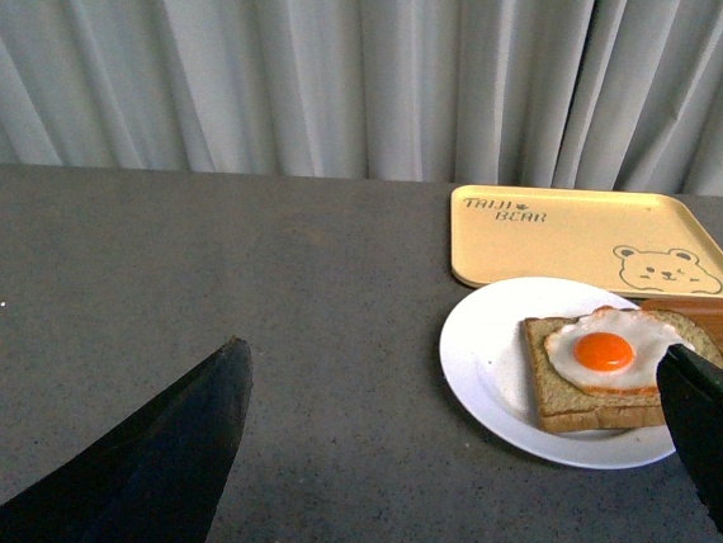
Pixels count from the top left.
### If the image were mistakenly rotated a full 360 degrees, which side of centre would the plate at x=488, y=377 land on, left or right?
Right.

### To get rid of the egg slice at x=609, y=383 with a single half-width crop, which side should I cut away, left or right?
Right.

